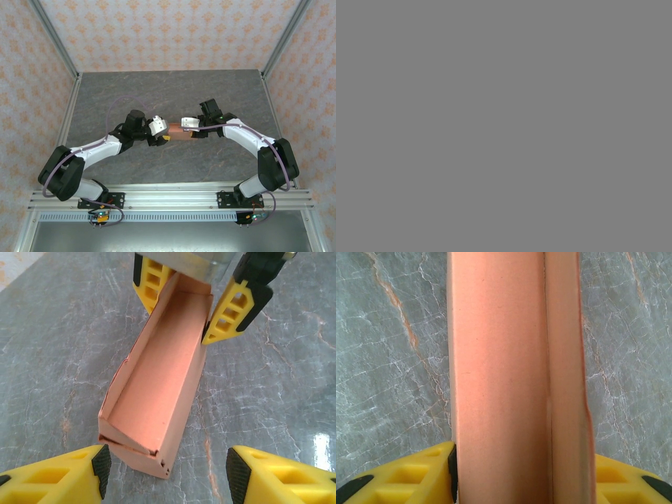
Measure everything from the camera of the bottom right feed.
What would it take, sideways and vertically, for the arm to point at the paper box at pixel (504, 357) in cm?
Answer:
left 0.1 centimetres, up 4.6 centimetres
